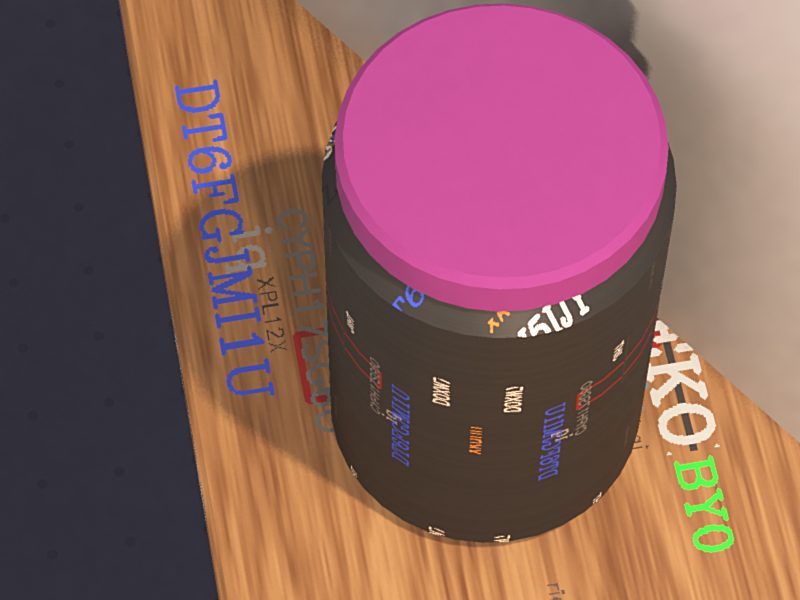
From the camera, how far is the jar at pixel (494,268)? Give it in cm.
Depth: 70.7 cm.
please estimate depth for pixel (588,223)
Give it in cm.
Around 71.3 cm.
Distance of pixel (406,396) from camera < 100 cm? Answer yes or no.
yes
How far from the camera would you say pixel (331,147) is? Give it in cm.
Around 74.4 cm.
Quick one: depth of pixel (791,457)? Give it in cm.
Its depth is about 84.7 cm.
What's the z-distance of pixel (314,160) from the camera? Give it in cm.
Estimated at 89.2 cm.
